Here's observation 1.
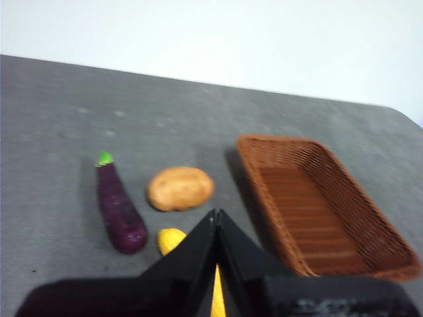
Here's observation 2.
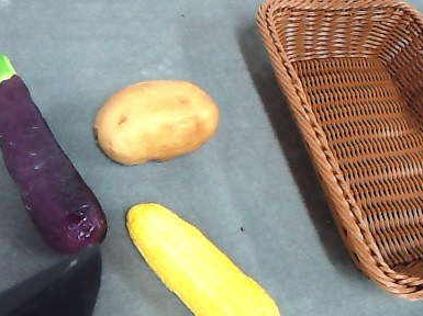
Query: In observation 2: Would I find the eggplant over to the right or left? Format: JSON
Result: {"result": "left"}
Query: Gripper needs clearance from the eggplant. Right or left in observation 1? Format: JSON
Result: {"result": "right"}
